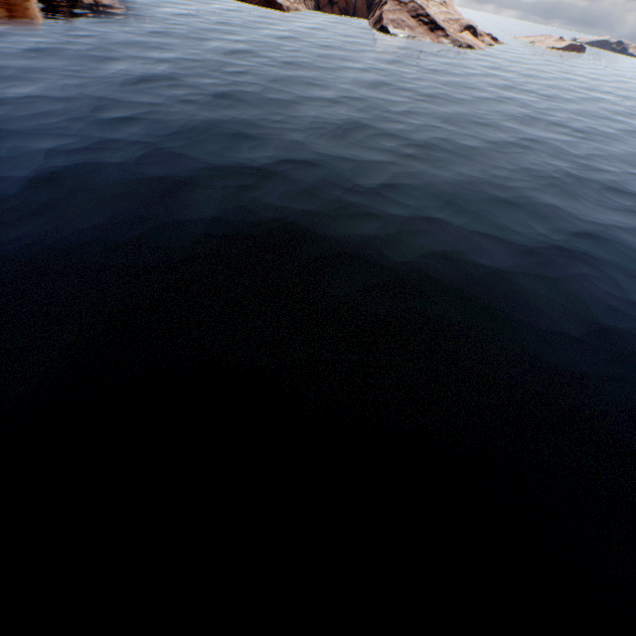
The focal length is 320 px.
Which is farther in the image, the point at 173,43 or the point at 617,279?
the point at 173,43

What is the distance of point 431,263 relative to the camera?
16.5 metres

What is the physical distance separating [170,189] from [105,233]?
4922 mm

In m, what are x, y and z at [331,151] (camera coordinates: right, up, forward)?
(1.05, 13.00, 24.83)

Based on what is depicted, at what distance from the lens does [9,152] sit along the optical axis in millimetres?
18234

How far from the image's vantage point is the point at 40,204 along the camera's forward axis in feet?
50.7

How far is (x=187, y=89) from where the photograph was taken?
30234 millimetres

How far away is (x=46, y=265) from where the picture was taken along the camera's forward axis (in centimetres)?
1282

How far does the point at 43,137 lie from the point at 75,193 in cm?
760

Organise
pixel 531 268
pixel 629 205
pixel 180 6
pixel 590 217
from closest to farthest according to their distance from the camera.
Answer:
pixel 531 268 → pixel 590 217 → pixel 629 205 → pixel 180 6

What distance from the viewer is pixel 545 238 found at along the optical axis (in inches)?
790

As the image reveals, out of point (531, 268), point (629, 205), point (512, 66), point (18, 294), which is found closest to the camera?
point (18, 294)

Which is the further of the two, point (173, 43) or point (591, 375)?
point (173, 43)

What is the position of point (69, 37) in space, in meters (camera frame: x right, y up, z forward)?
(-29.14, 32.86, 37.22)

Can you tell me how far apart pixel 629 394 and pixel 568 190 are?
21105 mm

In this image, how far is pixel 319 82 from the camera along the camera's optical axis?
38969mm

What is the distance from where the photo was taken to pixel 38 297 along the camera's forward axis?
11.7 m

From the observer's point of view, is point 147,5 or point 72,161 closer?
point 72,161

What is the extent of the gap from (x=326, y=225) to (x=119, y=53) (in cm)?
3800

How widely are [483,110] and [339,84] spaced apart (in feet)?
61.8

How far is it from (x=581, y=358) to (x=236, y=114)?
30.0m

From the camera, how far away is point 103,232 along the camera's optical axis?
48.3ft

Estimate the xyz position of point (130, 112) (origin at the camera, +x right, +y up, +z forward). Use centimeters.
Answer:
(-1448, 1586, 2458)
